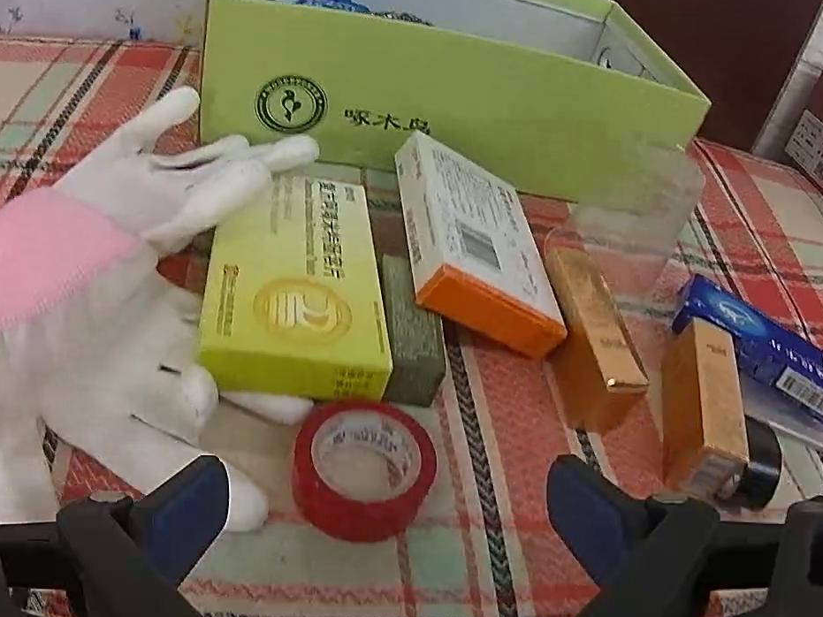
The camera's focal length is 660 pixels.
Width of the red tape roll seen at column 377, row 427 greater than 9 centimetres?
nope
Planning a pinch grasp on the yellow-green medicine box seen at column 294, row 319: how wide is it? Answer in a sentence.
It's about 6.6 centimetres across.
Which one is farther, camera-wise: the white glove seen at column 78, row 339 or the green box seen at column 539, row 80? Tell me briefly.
Looks like the green box.
